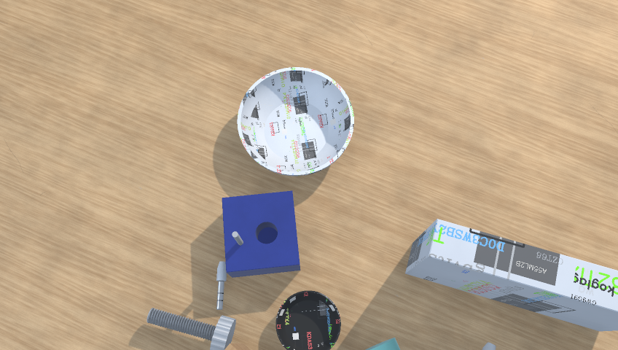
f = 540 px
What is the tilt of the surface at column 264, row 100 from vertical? 44 degrees
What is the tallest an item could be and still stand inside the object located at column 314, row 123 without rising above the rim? 33 mm
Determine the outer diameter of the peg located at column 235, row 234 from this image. 6 mm
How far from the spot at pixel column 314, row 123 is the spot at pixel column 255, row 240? 164 mm
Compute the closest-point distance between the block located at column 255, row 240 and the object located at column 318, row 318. 24 mm
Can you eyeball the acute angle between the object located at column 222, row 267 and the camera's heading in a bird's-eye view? 1 degree
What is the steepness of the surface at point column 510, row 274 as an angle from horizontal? 0 degrees
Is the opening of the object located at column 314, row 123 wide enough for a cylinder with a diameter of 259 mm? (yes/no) no
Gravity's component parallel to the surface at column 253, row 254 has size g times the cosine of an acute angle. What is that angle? 90 degrees
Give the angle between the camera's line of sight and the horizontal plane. 73 degrees
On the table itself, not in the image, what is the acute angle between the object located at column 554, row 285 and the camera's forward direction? 73 degrees
